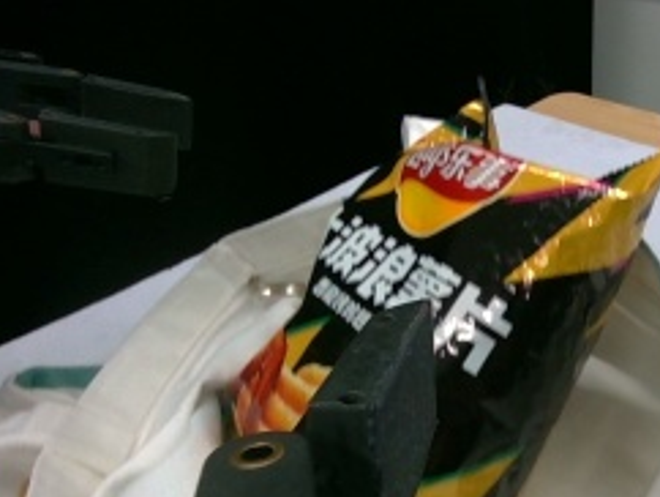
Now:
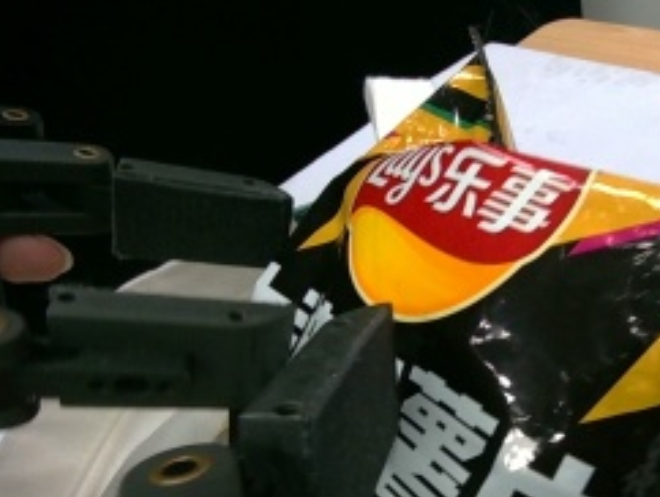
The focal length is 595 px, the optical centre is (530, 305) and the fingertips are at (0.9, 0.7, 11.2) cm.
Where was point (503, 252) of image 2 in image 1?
[474, 198]
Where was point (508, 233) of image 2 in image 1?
[478, 189]
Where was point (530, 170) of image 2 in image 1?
[494, 157]
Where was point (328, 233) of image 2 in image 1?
[380, 190]
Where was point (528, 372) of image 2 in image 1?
[480, 256]
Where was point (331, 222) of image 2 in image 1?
[382, 183]
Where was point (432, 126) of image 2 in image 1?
[448, 137]
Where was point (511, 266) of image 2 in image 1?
[477, 205]
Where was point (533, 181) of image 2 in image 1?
[495, 163]
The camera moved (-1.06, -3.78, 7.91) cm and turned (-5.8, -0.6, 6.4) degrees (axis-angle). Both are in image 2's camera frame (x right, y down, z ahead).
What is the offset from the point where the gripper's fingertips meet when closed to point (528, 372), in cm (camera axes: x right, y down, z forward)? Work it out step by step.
Same point in image 1: (480, 256)
Lens distortion: small
Corrected for the turn = (480, 256) rotated by (5.8, 0.6, -6.4) degrees = (477, 200)
Disparity in y = 200 − 372 = -172 px
Pixels from centre = 200 − 305 = -105 px
Depth = (focal length × move down − pixels from centre × move ahead) / disparity = (595 × (-3.78) − (-105) × 7.91) / (-172) = (-2249.1 − (-830.55)) / (-172) = -1418.55 / (-172) = 8.2 cm
Right of the camera = (x − centre x) × depth / focal length = (528 − 530) × 8.2 / 595 = 0.0 cm
Down from the camera = (y − centre y) × depth / focal length = (372 − 305) × 8.2 / 595 = 0.9 cm
From the fingertips = (right, down, depth) − fingertips = (0.0, 0.9, 8.2) − (0.9, 0.7, 11.2) = (-0.9, 0.2, -3.0) cm
Between the fingers? maybe
